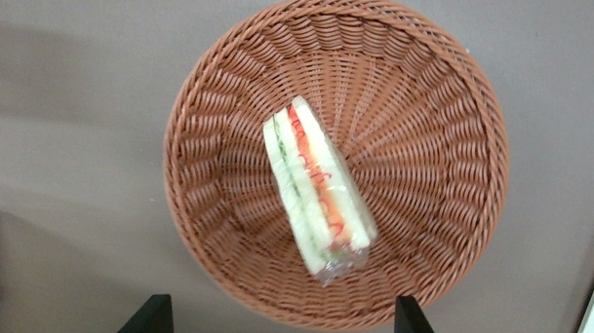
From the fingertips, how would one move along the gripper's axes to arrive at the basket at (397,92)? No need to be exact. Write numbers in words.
right by nine centimetres, up by ten centimetres, forward by twenty centimetres
